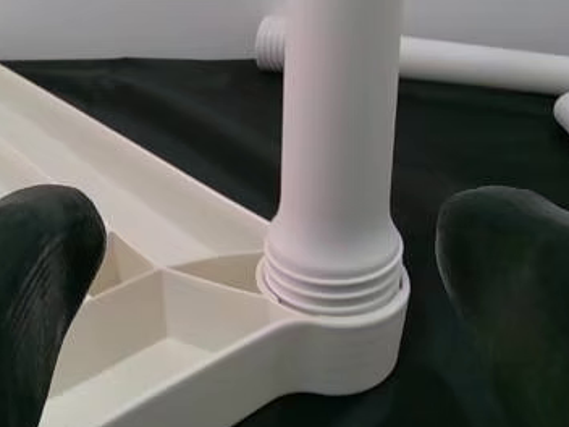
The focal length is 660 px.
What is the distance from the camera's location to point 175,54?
1.798 ft

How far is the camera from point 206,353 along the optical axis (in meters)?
0.253

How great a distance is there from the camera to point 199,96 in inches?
20.22

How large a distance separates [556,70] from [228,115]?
9.92 inches

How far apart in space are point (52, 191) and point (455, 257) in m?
0.060

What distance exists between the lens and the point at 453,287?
0.101 meters

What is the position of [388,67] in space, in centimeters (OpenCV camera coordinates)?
(3.2, -4.6, 20.4)

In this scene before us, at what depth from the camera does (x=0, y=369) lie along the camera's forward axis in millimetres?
63

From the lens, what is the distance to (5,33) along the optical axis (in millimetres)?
531

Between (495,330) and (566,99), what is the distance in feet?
1.440

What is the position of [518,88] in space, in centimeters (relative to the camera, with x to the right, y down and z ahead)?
(18.0, -9.8, 52.0)

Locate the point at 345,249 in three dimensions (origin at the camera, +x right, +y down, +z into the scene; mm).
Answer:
(20, 12, 228)

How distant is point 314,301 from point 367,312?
0.062 feet

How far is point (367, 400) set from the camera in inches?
9.70

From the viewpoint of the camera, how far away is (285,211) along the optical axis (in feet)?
0.766

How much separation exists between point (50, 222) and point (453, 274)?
58mm

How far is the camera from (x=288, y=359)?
0.239 metres

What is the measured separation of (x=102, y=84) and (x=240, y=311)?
33.8 cm
